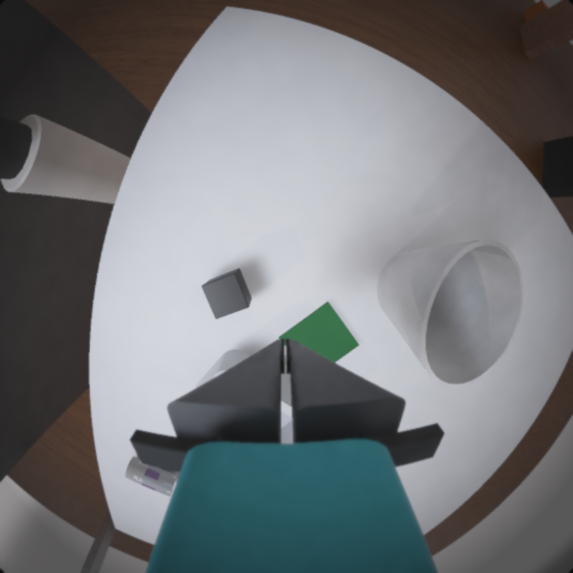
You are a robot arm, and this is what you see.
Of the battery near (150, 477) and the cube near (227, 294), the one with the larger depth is the battery.
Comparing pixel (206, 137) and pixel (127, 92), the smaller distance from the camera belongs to pixel (206, 137).
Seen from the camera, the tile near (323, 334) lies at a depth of 7.9 inches.
